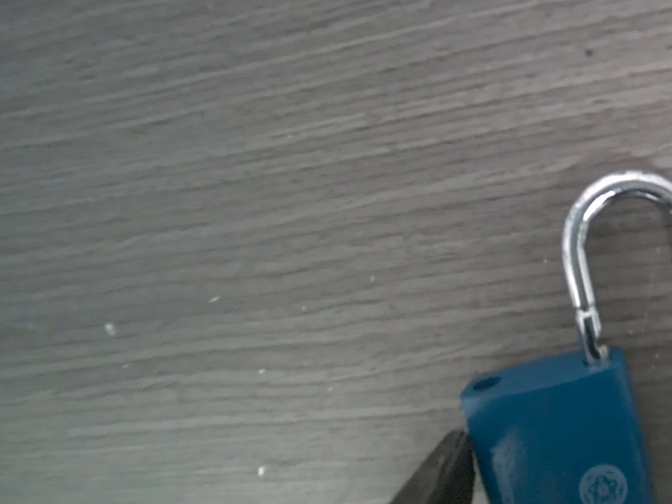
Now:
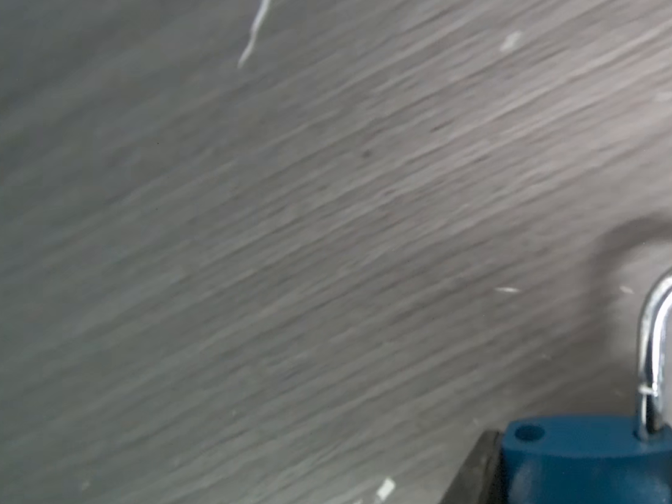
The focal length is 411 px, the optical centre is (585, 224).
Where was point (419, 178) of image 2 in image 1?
[638, 96]
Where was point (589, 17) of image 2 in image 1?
out of view
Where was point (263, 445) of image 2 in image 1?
[391, 320]
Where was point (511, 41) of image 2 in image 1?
out of view
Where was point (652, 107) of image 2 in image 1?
out of view
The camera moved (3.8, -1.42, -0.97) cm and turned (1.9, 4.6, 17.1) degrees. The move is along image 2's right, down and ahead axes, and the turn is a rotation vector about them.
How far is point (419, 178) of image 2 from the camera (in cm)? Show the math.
Match in image 1: (638, 96)
Lens distortion: small, but non-square pixels can throw off triangulation
Estimated depth ≈ 10.2 cm
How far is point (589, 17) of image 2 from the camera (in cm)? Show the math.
Match in image 1: out of view, so can't triangulate
Estimated depth ≈ 9.8 cm
